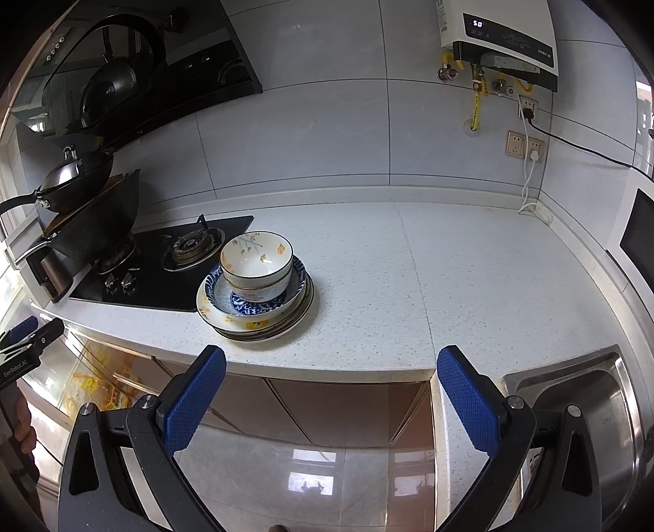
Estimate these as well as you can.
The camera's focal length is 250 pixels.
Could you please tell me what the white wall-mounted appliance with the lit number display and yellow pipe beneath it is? A water heater
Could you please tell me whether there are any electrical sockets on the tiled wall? Yes, there are.
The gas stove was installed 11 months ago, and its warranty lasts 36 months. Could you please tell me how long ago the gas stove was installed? The gas stove was installed 11 months ago.
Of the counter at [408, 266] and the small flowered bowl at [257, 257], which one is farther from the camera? Of the small flowered bowl at [257, 257] and the counter at [408, 266], the more distant from the viewpoint is the counter.
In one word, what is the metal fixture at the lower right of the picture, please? Sink
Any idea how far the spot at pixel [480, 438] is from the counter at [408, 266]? Straight-line distance, the spot at pixel [480, 438] to the counter at [408, 266]: 47.6 centimetres.
